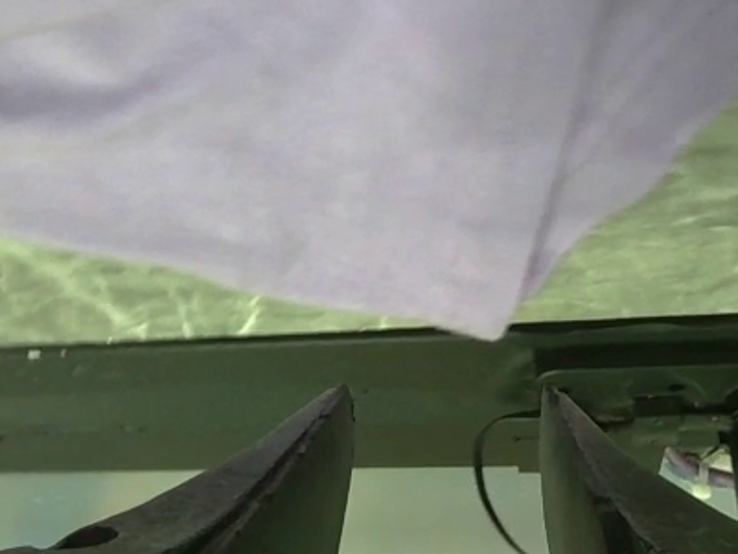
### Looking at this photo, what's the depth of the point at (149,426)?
34.5 cm

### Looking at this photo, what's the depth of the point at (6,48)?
16.8 cm

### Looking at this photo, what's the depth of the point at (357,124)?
17.2 cm

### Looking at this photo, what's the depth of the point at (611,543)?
7.1 cm

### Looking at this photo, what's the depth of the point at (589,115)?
16.3 cm

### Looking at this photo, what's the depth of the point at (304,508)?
10.8 cm

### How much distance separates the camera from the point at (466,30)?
15.3 cm

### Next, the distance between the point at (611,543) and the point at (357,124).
12.2 cm

